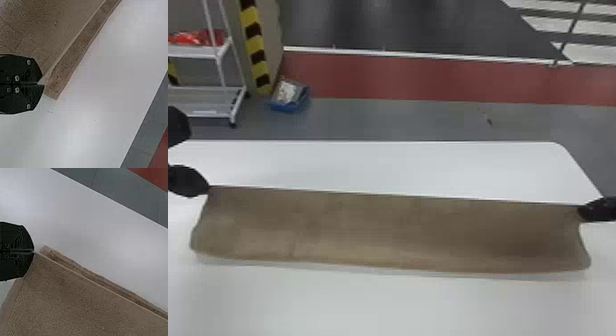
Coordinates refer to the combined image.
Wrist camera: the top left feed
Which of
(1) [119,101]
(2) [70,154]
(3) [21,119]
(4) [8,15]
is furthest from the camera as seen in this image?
(1) [119,101]

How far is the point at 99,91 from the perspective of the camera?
0.356m

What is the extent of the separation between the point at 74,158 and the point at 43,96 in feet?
0.559

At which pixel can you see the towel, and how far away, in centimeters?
(38, 31), 27.6 centimeters

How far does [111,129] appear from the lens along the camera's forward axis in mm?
393

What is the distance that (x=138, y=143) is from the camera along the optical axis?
1.693 metres

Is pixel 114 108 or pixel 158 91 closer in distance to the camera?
pixel 114 108

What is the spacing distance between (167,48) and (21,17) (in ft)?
1.294

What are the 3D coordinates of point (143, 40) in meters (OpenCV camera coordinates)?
(0.156, -0.113, 0.389)

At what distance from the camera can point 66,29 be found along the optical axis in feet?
0.965

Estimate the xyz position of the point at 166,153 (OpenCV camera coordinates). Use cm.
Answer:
(112.7, 95.6, 199.7)

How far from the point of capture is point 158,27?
15.93 inches

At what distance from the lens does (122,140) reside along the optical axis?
417 millimetres

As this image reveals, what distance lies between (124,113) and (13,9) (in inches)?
13.15

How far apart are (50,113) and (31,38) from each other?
0.148 meters

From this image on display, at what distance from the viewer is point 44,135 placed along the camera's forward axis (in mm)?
316

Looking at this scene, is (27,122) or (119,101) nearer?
(27,122)

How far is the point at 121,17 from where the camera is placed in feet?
1.141
